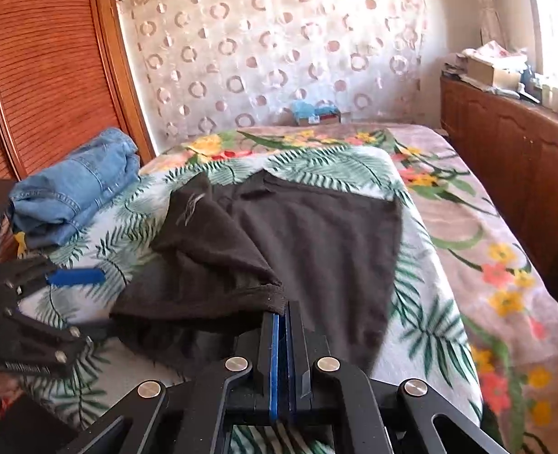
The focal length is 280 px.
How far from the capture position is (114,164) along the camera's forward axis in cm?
48.6

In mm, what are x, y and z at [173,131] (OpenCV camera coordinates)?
(-908, -836, 2287)

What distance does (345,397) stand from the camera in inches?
2.44

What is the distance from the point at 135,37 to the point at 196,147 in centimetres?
141.4

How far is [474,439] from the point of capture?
41 millimetres

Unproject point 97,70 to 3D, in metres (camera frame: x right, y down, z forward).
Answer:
(-0.893, -0.784, 1.058)

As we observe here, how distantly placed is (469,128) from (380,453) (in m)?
1.924

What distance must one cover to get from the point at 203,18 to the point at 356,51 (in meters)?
1.150

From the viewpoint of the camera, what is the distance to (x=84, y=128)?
1.026 m

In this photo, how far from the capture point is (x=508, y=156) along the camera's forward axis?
108.2cm

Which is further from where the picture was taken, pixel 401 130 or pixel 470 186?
pixel 401 130

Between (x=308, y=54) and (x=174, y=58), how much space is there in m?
1.043

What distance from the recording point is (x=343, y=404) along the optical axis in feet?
0.197

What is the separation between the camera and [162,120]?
2.237 m

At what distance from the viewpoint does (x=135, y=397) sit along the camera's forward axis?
6.0cm

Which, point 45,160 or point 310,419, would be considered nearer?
point 310,419

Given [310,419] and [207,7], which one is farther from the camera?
[207,7]

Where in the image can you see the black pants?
[319, 237]
